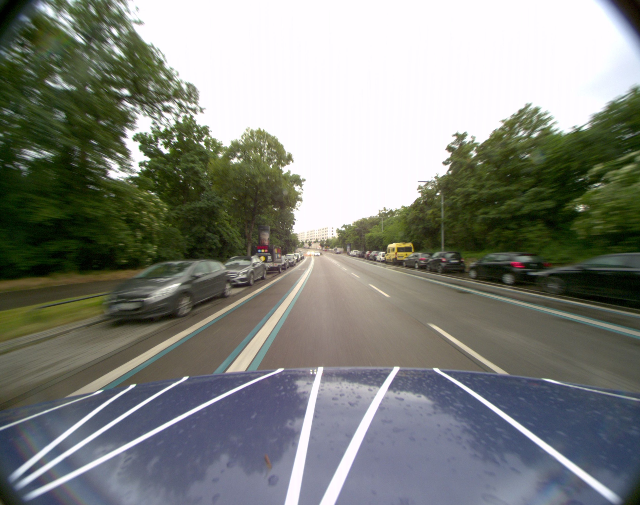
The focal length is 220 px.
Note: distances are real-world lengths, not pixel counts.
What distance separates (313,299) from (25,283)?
11388 mm

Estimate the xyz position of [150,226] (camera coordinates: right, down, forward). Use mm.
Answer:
(-10635, -1789, 13972)

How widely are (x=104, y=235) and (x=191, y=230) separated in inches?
503

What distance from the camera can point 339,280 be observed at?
12.3 metres

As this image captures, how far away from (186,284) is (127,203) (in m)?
8.59

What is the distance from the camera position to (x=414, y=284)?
1074 centimetres

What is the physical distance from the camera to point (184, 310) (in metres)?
5.77

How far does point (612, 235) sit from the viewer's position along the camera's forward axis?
977 cm

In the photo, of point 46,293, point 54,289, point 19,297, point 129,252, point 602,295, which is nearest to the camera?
point 602,295

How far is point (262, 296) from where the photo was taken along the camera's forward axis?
8939mm

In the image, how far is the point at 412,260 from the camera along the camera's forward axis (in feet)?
67.4

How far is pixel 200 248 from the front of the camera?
78.3 ft

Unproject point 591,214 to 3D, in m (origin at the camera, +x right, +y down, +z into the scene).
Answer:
(12.15, -1.81, 10.11)

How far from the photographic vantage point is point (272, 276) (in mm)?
16845

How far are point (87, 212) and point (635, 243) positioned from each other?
2257 cm

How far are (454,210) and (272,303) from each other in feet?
62.8

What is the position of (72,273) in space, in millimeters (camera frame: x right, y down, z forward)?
(-12084, 885, 10904)

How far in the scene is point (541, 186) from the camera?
14.1 meters

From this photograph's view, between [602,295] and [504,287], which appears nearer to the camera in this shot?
[602,295]

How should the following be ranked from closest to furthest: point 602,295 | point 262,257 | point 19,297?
point 602,295, point 19,297, point 262,257

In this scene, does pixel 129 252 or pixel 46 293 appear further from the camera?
pixel 129 252

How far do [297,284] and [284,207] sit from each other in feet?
35.8

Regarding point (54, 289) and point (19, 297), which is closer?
point (19, 297)
